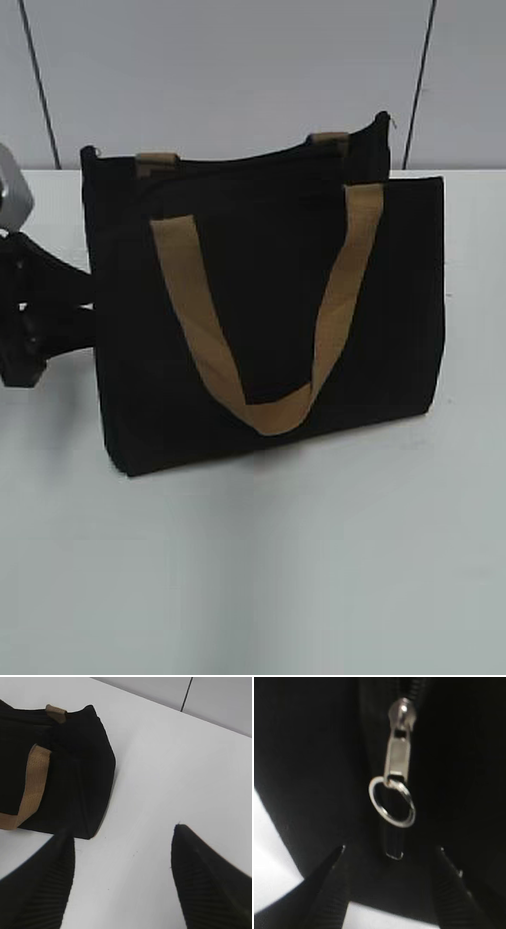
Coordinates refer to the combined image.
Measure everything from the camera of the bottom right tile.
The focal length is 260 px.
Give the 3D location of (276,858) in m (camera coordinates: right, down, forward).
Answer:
(-0.085, 0.046, 0.217)

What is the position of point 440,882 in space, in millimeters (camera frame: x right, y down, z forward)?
(23, 31, 101)

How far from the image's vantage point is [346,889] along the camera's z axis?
0.111 metres

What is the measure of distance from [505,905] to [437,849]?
0.134ft

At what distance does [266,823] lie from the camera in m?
0.235

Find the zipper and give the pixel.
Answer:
[399, 756]

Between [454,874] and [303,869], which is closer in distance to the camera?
[454,874]

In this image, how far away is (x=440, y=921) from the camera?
101mm

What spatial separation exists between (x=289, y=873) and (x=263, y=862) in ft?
0.080

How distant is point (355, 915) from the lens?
0.191 m

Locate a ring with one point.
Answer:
(392,802)

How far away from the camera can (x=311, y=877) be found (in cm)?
9.0

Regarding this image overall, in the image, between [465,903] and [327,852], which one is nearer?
[465,903]

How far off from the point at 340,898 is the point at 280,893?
12.3 cm

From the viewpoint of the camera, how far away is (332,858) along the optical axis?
10.3cm

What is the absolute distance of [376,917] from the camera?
189mm

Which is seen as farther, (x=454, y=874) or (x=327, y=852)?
(x=327, y=852)

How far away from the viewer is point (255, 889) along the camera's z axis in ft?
0.666
